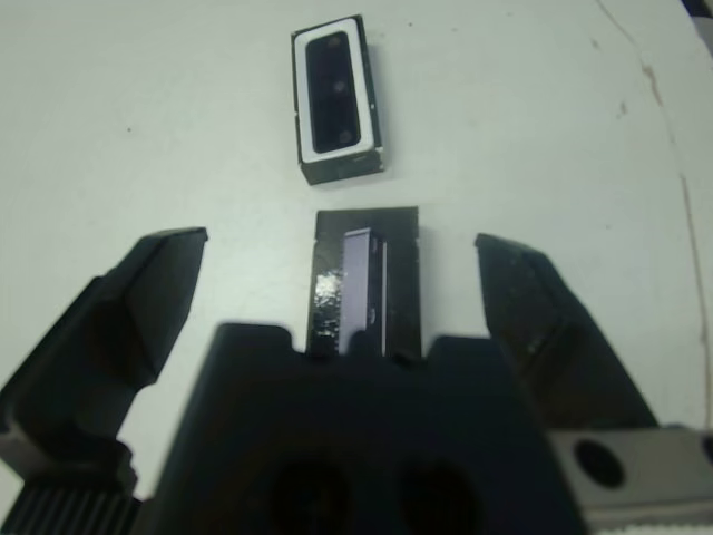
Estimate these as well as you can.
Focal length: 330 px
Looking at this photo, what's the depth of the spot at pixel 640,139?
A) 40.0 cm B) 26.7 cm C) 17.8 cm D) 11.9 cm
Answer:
C
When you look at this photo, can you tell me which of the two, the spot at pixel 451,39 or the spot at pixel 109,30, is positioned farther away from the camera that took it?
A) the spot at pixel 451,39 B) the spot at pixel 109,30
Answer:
B
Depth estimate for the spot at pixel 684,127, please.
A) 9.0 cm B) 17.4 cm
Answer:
B
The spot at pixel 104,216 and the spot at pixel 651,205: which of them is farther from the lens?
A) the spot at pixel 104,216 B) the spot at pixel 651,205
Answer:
A
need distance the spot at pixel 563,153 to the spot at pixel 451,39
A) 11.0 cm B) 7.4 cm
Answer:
A
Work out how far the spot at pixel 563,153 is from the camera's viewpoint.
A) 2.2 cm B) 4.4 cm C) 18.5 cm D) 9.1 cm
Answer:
C
